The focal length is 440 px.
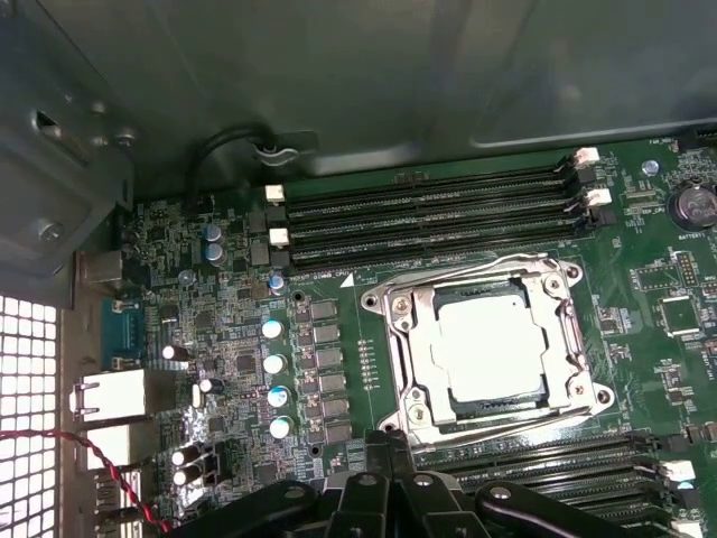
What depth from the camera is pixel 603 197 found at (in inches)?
7.62

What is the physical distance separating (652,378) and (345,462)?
0.14 meters

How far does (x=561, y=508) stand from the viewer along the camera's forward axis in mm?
100

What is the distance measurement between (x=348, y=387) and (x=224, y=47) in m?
0.14

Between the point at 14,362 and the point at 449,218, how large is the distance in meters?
0.18

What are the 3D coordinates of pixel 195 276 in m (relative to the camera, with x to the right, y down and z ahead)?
(-0.075, 0.001, 0.203)

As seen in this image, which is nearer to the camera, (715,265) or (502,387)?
(502,387)

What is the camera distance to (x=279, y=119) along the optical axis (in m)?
0.17

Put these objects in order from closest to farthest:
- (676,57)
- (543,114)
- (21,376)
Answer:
1. (21,376)
2. (676,57)
3. (543,114)

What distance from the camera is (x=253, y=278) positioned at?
0.20m

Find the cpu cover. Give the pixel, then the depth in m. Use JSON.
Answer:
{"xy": [484, 284], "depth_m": 0.199}

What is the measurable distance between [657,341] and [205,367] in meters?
0.20

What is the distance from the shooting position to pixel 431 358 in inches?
7.44

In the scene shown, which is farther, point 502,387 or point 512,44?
point 502,387

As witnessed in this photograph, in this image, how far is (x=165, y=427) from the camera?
0.616 feet

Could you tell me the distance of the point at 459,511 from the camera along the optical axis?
0.311 ft

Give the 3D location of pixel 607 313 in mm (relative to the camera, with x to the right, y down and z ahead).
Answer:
(113, 18, 200)

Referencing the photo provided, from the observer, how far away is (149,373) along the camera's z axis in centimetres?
17.0
